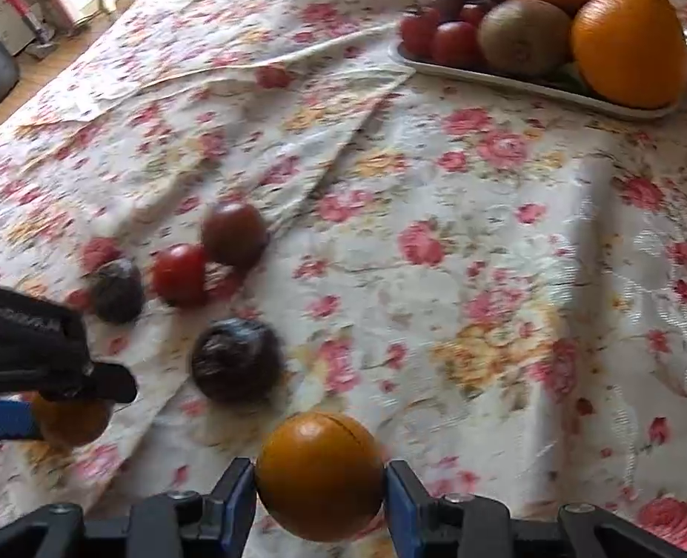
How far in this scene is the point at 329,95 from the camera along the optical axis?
36.2cm

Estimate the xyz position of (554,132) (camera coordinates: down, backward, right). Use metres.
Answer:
(-0.079, -0.271, 0.111)

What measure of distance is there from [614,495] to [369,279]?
0.142 m

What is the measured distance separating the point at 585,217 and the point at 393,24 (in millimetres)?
252

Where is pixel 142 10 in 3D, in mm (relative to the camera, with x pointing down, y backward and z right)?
(-405, -717, -290)

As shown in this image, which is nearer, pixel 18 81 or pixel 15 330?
pixel 15 330

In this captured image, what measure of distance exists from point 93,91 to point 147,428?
0.426 metres

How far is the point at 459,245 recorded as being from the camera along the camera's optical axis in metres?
0.248

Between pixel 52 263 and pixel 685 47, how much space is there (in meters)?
0.405

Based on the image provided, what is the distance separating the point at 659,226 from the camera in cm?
22.3

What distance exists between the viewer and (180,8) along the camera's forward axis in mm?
589

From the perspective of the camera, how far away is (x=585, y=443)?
0.181 metres

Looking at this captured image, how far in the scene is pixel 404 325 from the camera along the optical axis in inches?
9.21

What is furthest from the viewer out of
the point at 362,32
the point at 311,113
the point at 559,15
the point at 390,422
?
the point at 362,32

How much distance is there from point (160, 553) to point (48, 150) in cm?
51.0

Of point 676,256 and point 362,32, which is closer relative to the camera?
point 676,256

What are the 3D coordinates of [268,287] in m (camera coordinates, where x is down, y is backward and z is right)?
(0.004, -0.272, -0.037)

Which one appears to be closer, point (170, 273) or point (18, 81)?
point (170, 273)

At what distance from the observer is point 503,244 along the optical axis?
0.786 ft

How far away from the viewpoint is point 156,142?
0.375m

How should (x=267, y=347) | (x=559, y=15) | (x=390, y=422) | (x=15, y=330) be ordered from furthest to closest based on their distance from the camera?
(x=559, y=15)
(x=267, y=347)
(x=390, y=422)
(x=15, y=330)

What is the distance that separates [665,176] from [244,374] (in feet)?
0.731

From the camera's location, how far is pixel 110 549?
0.253 feet
